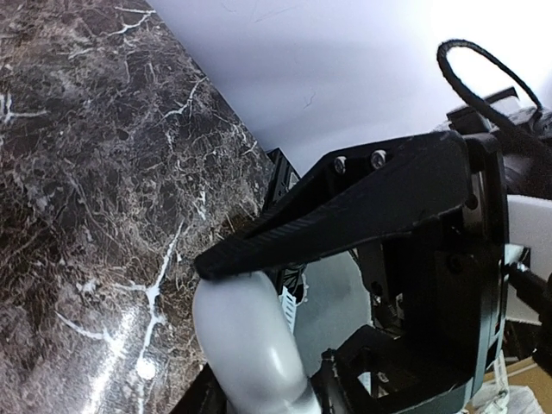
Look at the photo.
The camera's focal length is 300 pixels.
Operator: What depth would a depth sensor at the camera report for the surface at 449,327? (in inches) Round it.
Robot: 4 inches
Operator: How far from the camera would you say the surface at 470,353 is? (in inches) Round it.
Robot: 3 inches
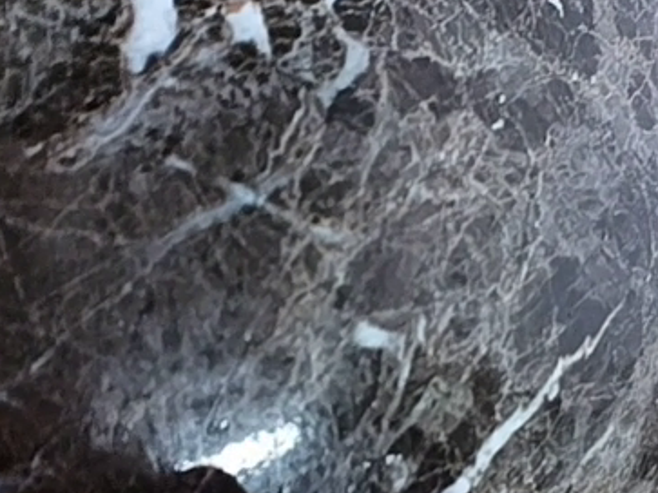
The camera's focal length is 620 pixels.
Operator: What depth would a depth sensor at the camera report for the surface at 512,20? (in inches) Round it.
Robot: 4 inches
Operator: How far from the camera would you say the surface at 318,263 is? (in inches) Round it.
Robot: 3 inches
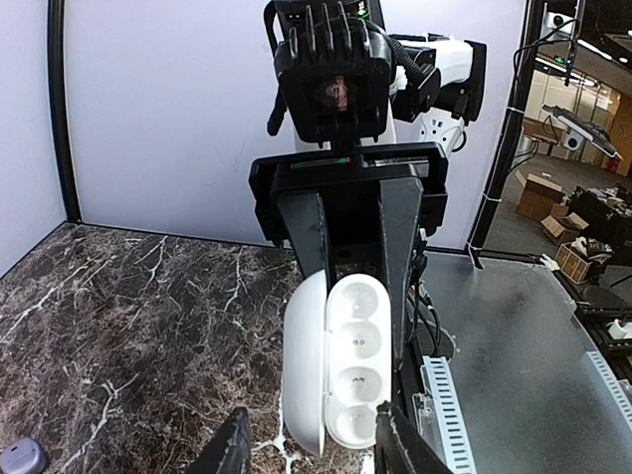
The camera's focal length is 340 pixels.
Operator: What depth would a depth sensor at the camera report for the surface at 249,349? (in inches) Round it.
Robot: 18 inches
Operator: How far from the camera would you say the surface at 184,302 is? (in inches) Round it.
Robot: 21 inches
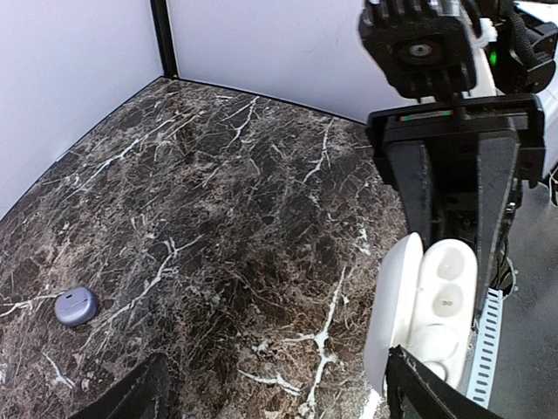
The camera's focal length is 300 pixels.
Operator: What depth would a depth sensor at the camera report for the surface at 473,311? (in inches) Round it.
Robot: 4 inches
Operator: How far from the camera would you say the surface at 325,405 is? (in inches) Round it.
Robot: 11 inches
